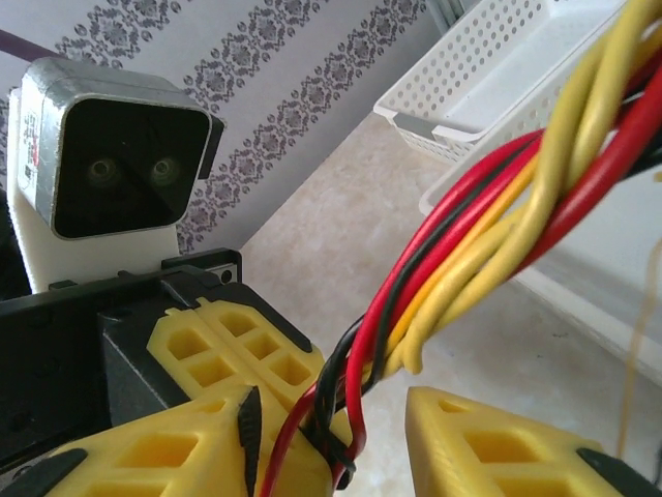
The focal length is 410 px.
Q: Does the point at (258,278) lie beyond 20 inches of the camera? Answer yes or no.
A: yes
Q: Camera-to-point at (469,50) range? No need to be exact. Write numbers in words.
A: twenty-one inches
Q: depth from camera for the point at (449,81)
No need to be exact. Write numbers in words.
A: twenty-one inches
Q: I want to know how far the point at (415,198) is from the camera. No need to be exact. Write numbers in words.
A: twenty inches
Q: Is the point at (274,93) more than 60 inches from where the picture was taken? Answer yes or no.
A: no
